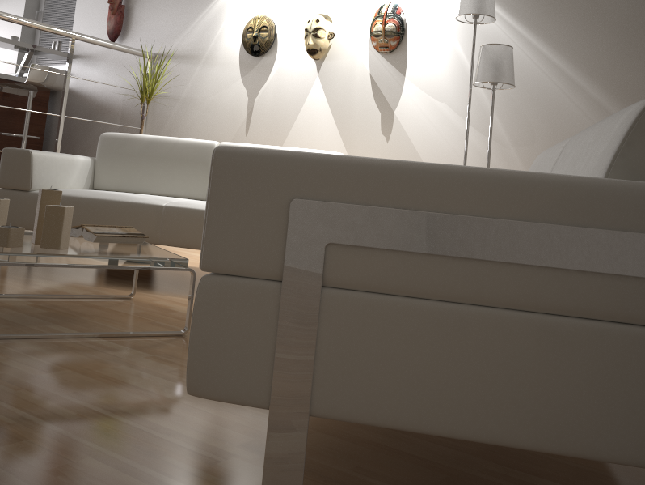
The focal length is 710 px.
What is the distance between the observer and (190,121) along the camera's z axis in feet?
17.8

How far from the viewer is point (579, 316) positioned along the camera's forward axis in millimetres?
1046

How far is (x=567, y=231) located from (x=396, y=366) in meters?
0.32

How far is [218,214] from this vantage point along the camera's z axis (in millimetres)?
1129

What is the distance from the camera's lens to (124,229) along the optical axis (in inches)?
108

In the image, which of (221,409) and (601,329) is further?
(221,409)

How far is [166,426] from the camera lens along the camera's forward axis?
1.58 metres

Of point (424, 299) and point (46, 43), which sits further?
point (46, 43)

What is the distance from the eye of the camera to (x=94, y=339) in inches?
89.1

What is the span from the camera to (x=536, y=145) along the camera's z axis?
12.8ft

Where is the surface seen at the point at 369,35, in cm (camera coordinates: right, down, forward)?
(31, -134, 449)

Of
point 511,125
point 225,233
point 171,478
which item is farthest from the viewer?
point 511,125

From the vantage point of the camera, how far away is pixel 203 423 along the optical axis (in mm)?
1623

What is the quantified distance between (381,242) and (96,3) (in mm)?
5882

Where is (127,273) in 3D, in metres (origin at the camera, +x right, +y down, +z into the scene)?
(-1.00, 0.15, 3.73)

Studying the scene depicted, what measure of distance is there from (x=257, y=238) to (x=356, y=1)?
3.79 metres

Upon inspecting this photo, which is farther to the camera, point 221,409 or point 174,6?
point 174,6

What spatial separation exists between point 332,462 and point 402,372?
1.51ft

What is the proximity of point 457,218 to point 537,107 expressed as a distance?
3.07 meters

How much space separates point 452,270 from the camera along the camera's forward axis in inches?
42.1

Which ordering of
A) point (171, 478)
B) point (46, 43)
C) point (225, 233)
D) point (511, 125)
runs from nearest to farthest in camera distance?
point (225, 233) → point (171, 478) → point (511, 125) → point (46, 43)

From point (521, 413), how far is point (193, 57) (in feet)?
15.9

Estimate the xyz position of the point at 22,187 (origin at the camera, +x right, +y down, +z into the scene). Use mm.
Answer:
(-1478, -270, 3502)
